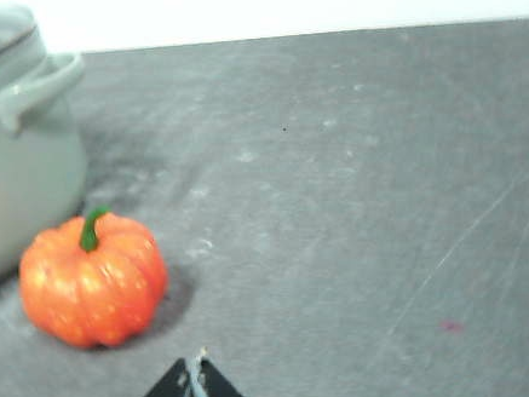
Query: The orange pumpkin would end up on which side, right or left, if the picture were turned through 360°?
A: left
B: right
Result: A
Query: Would the orange pumpkin be left of centre in a horizontally flipped copy of this image?
A: no
B: yes
Result: A
